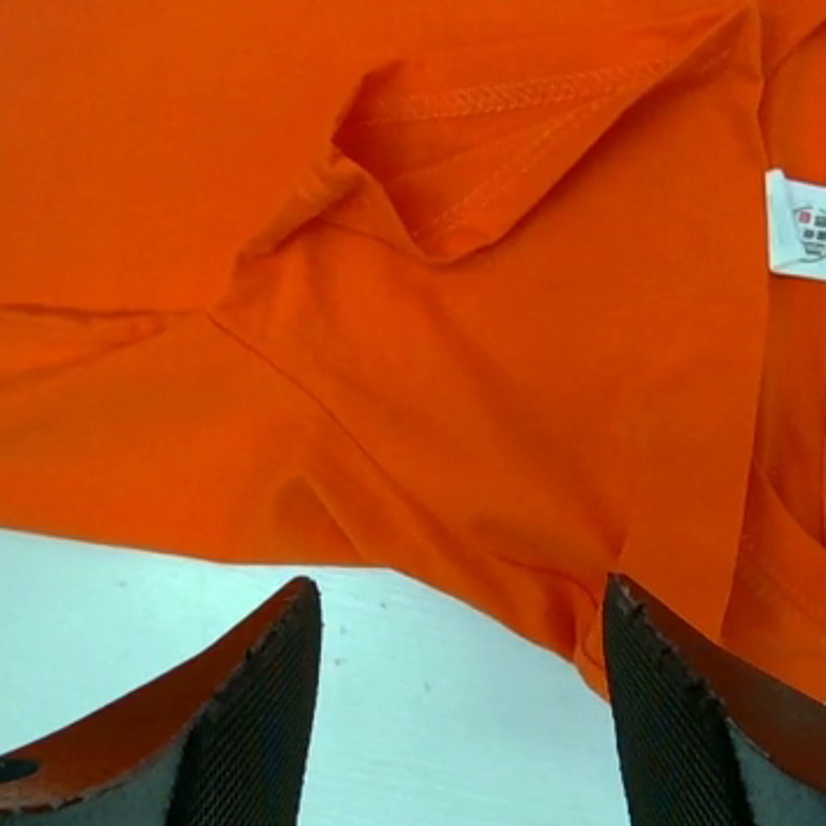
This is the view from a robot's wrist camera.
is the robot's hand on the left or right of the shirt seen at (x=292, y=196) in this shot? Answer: right
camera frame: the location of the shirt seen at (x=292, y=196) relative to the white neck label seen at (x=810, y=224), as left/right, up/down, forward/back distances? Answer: left 15.2 cm, up 1.9 cm, forward 3.8 cm
